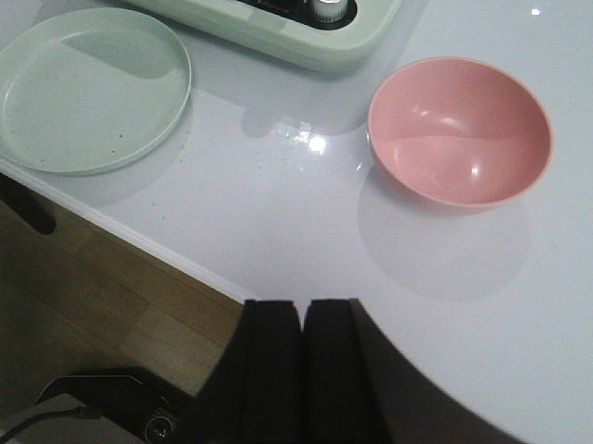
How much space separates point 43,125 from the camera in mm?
406

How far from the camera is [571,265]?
0.353 metres

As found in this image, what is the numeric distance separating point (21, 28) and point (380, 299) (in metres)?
0.439

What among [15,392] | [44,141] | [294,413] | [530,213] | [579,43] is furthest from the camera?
[15,392]

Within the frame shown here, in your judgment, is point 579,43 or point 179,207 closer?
point 179,207

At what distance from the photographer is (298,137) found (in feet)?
1.330

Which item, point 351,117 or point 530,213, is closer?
point 530,213

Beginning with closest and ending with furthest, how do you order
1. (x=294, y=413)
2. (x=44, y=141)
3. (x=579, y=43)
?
1. (x=294, y=413)
2. (x=44, y=141)
3. (x=579, y=43)

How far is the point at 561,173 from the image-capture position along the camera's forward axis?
0.386m

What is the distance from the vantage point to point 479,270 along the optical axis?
35.3 cm

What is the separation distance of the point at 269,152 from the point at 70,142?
0.171 m

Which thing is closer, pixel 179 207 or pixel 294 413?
pixel 294 413

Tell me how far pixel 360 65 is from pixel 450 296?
231 millimetres

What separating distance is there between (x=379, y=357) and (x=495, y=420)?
0.277 meters

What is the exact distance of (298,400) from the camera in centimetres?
7.7

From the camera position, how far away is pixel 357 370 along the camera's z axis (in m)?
0.085

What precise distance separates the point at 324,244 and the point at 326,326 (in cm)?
26.3

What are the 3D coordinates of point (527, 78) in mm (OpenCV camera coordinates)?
(219, -125, 432)

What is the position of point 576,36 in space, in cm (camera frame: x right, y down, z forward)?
(28.0, -17.3, 45.5)

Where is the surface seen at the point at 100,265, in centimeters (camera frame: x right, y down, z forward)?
(-49.6, 13.8, 117.9)

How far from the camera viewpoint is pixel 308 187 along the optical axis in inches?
15.14

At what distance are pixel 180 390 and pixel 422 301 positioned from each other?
34.00 inches

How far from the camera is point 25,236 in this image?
3.999ft
